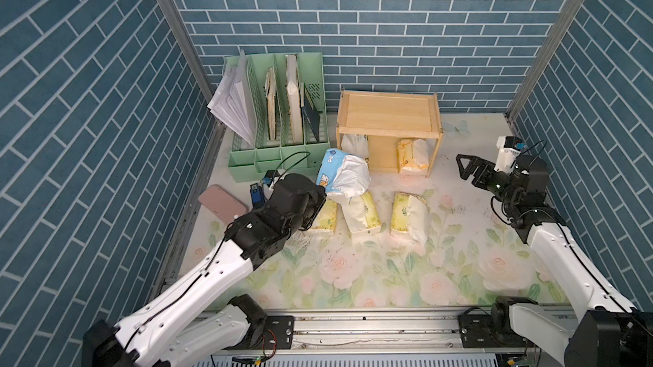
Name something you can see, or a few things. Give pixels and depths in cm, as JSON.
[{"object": "white paper sheet stack", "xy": [234, 101], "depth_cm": 90.3}, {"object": "thin brown-edged book", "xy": [271, 81], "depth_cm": 103.1}, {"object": "dark blue thin book", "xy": [312, 117], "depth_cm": 104.4}]
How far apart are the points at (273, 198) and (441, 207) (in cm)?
60.7
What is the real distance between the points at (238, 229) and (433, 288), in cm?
56.4
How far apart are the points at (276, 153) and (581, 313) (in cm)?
85.0
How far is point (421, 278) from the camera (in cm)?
84.1
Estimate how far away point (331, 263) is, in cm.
86.2
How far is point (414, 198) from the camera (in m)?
0.948
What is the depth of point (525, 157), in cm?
66.0
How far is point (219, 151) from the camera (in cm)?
112.1
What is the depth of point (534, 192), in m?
0.630
